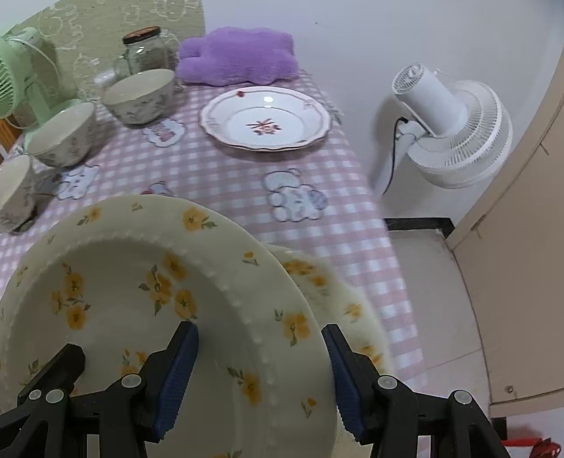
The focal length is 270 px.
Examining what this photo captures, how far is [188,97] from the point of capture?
434 millimetres

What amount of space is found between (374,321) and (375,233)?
0.112 m

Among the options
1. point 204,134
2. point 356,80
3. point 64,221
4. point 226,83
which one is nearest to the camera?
point 64,221

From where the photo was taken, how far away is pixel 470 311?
3.257 ft

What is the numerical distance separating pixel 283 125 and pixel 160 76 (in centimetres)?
23.0

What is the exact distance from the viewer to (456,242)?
112.3 centimetres

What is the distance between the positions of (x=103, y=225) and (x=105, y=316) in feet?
0.166

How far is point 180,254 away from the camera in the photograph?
0.365ft

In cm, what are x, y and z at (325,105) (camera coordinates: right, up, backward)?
(7.8, 21.3, -43.0)

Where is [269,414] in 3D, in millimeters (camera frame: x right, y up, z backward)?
(-3, -67, -81)

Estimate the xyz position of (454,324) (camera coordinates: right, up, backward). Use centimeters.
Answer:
(76.7, -38.7, -95.8)

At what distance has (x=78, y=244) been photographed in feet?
0.372

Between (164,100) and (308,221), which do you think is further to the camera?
(164,100)

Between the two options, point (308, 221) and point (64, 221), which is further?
point (308, 221)

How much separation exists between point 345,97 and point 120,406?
721mm

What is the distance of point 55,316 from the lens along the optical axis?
11.1cm

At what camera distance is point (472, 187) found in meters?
0.949

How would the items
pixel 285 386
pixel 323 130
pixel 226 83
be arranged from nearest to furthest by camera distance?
1. pixel 285 386
2. pixel 323 130
3. pixel 226 83

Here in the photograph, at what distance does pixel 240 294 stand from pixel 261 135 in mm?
299

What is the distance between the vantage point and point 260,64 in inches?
16.97

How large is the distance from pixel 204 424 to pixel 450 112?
61.4cm

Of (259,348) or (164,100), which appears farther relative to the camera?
(164,100)

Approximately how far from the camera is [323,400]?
0.082m
